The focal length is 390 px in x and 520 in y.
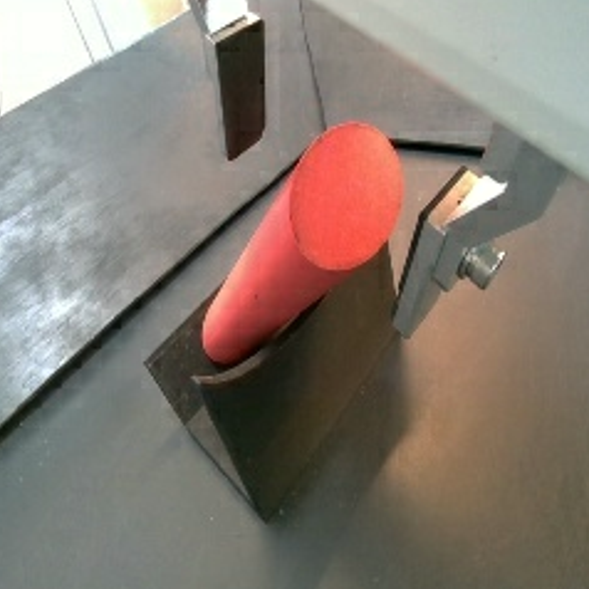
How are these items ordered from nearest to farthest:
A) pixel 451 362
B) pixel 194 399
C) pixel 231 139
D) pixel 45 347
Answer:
1. pixel 231 139
2. pixel 451 362
3. pixel 194 399
4. pixel 45 347

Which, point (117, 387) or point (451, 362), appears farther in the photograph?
point (117, 387)

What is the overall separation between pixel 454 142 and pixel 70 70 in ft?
1.492

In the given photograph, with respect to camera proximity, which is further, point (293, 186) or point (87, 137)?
point (87, 137)

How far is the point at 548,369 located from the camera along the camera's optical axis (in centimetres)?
19.3

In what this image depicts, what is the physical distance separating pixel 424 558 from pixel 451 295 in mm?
128

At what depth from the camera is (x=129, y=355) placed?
0.322 m

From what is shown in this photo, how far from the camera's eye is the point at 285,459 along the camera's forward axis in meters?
0.189

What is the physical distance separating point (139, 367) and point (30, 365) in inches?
3.80

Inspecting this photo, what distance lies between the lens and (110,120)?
1.315 ft

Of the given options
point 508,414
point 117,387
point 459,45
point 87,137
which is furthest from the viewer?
point 87,137

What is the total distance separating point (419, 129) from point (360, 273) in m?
0.226

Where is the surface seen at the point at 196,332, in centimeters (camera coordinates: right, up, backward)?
(-6.4, -1.9, -25.5)

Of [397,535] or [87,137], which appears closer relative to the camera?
[397,535]

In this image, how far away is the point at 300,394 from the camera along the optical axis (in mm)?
188

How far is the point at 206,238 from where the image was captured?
398mm

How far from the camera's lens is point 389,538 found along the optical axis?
0.168 m

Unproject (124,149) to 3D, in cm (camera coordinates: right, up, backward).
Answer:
(-17.5, 11.2, -39.6)

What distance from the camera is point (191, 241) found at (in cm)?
39.0

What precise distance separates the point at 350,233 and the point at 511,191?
49 mm

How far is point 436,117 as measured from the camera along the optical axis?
1.203ft

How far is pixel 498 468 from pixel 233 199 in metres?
0.321

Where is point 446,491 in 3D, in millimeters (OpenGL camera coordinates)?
(68, -66, -172)
